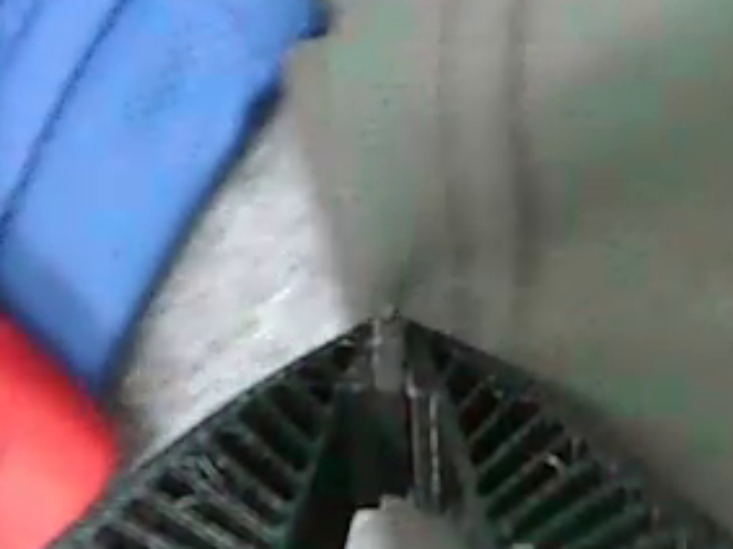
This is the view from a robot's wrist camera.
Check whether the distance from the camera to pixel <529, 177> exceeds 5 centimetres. Yes.
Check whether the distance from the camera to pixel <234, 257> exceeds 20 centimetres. No.
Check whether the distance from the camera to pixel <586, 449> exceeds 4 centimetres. Yes.
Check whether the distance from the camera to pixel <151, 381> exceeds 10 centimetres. Yes.
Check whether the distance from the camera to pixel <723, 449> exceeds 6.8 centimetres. Yes.
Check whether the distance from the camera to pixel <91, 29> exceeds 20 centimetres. No.
